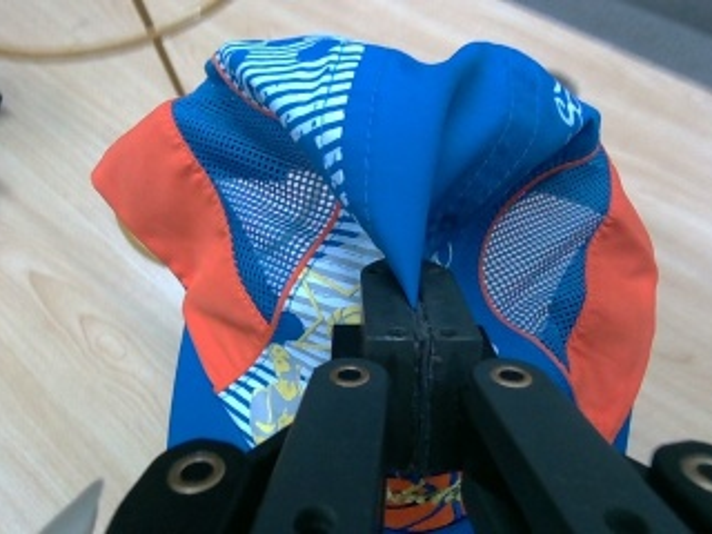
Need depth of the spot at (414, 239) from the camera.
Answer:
9.7 cm
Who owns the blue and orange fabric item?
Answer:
The photo can't show that.
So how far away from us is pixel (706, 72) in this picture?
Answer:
125.6 cm
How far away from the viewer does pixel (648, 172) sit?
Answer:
37.1 cm
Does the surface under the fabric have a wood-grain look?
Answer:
Yes, it does.
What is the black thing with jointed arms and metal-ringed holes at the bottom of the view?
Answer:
It is a gripper, with its jaws closed together.
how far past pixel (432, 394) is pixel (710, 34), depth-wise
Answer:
124.2 cm
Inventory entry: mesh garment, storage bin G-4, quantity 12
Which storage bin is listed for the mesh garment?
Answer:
The mesh garment is listed in storage bin G-4.
